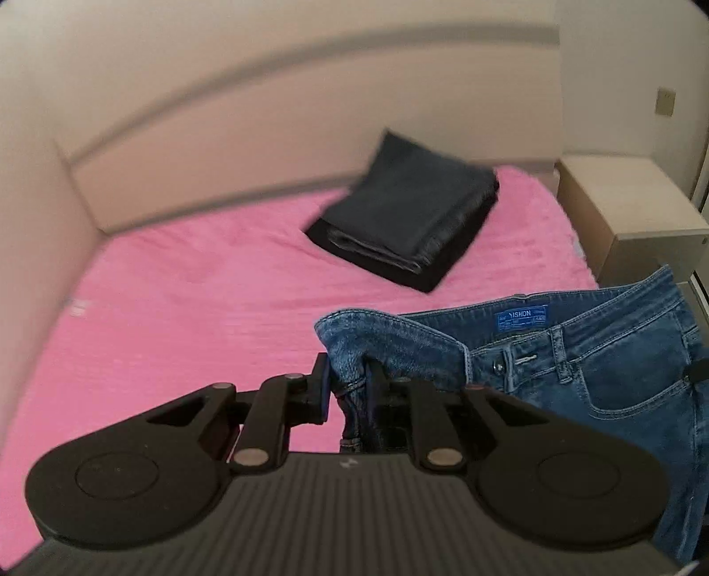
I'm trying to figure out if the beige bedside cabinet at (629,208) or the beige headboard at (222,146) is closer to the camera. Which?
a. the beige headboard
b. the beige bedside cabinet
b
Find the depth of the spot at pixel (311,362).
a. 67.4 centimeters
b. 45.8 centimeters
b
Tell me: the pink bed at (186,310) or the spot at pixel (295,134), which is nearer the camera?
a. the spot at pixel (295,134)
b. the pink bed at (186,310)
b
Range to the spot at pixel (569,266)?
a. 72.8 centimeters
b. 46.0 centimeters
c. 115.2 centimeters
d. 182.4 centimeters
b
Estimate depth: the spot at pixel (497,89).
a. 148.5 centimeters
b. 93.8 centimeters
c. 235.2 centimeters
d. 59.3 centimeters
d
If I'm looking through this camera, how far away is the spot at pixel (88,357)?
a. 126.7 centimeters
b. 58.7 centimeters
b
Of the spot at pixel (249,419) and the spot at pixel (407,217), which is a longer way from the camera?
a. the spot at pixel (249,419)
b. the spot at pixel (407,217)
b
